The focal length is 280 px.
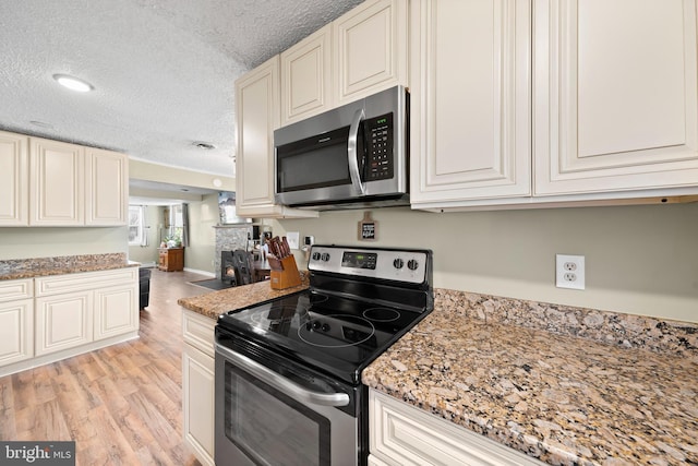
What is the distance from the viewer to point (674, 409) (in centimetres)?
60

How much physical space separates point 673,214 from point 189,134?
3.44m

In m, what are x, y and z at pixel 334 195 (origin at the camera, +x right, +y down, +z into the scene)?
(-0.06, -0.16, 1.21)

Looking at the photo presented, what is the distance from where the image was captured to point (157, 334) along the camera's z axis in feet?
11.2

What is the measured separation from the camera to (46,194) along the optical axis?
9.14 ft

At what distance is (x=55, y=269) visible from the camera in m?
3.04

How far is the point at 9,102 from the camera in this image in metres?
2.10

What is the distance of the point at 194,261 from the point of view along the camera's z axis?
325 inches

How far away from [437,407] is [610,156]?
0.75m

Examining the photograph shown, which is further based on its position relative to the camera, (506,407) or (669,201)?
(669,201)

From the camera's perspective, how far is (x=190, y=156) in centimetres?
374

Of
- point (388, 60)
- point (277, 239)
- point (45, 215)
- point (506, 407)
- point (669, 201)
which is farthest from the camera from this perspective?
point (45, 215)

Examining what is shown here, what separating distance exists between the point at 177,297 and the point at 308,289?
463 centimetres

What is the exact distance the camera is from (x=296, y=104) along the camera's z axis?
4.54 feet

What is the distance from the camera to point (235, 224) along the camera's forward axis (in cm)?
686

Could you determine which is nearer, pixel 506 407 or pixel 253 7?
pixel 506 407

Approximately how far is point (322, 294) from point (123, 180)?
3191 mm

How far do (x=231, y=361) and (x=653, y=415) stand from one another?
1.24m

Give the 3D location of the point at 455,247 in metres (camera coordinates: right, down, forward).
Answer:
(0.47, 0.06, 1.24)

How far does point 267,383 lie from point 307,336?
0.70 ft

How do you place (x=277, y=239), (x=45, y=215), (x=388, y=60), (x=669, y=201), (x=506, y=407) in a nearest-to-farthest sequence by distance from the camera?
(x=506, y=407), (x=669, y=201), (x=388, y=60), (x=277, y=239), (x=45, y=215)

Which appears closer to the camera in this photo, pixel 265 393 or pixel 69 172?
pixel 265 393

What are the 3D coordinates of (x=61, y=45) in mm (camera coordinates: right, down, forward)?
(-1496, -976, 1463)
